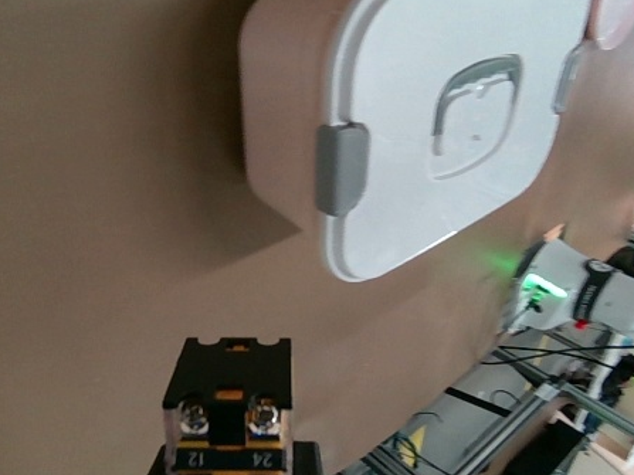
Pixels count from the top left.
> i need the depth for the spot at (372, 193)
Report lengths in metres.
0.415 m.
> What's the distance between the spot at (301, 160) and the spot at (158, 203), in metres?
0.144 m.
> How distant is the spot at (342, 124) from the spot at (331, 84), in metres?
0.028 m.
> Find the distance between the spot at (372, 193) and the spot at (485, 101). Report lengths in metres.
0.141 m.
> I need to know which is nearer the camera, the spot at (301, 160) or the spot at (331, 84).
The spot at (331, 84).
